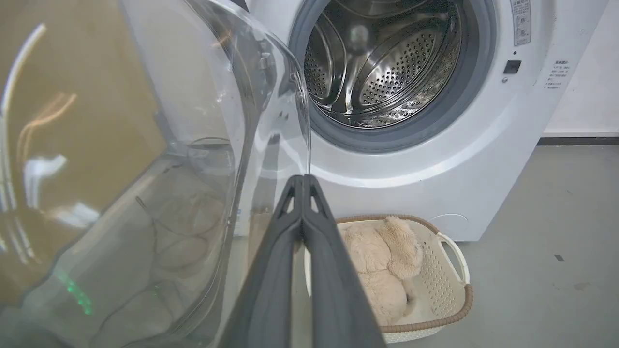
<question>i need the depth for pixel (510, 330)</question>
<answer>about 0.477 m</answer>
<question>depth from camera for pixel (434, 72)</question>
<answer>about 0.634 m</answer>
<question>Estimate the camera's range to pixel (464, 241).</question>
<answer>about 0.623 m</answer>
